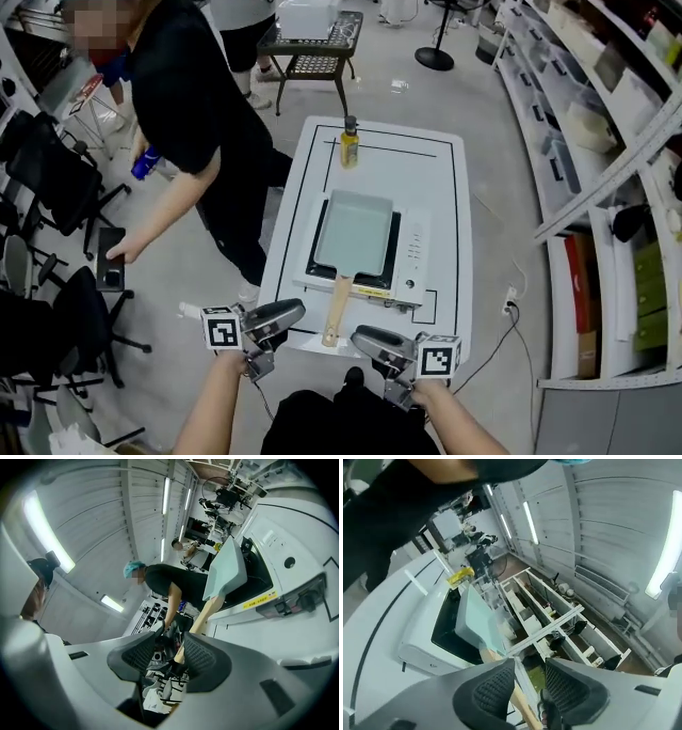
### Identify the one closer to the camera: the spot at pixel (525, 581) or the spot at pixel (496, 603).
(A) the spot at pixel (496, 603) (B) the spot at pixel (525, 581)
A

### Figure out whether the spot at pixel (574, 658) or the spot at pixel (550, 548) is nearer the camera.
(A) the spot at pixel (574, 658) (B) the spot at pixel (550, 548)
A

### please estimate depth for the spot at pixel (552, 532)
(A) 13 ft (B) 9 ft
B

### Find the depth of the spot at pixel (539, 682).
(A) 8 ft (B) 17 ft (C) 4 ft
C

